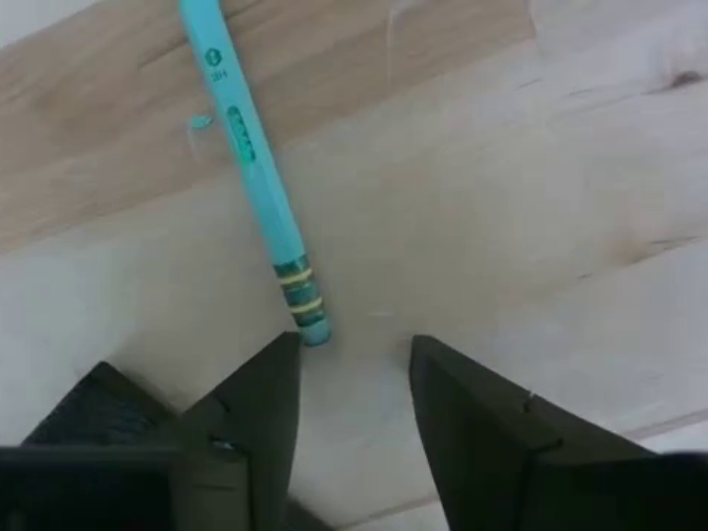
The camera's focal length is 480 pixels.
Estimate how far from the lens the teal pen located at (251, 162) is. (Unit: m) 0.097 m from the camera.
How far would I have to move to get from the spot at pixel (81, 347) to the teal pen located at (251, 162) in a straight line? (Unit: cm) approx 6.0 cm
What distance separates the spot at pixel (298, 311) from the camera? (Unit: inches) Maybe 4.1 in.
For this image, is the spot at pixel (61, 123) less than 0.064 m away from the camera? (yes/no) no
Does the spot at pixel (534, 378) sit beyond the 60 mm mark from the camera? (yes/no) yes
